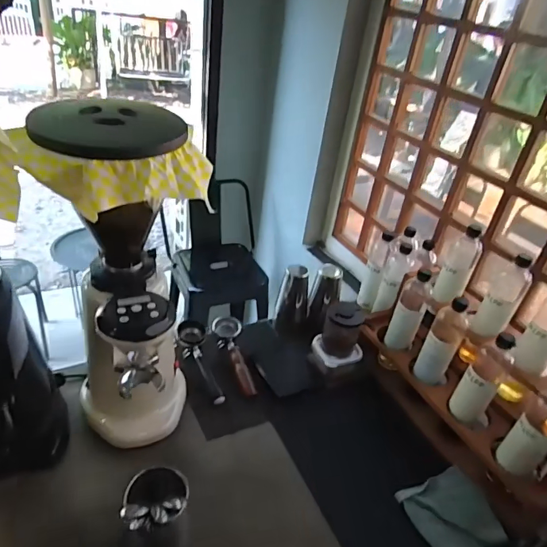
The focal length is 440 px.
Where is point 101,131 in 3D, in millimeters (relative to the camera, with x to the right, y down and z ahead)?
(-228, -188, 587)

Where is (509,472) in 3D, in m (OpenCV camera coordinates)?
(0.433, 0.365, 0.790)

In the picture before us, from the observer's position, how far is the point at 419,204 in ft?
3.978

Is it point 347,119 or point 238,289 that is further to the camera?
point 238,289

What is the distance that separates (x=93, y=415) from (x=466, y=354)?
0.818 metres

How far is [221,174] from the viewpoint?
1784mm

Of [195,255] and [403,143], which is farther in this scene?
[195,255]

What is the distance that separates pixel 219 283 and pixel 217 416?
1.089 meters

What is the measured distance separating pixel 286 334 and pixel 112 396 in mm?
506

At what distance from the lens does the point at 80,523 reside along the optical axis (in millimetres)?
705

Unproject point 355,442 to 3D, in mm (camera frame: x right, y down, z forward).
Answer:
(166, 342, 873)

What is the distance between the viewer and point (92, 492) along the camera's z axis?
75.2cm

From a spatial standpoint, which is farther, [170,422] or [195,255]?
[195,255]

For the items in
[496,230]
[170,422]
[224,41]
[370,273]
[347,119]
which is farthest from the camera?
[224,41]

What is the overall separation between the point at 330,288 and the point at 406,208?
0.322 metres

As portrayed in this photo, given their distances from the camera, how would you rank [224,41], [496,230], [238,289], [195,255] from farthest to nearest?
[238,289], [195,255], [224,41], [496,230]

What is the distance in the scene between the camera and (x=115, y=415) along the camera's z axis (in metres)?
0.837

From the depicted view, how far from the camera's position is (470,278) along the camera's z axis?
1.062m

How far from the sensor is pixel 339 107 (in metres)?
1.408

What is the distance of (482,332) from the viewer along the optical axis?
0.969 meters

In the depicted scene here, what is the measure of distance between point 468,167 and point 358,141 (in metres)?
0.429

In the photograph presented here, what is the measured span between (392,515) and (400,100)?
1034 mm

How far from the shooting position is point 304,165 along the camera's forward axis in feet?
5.131
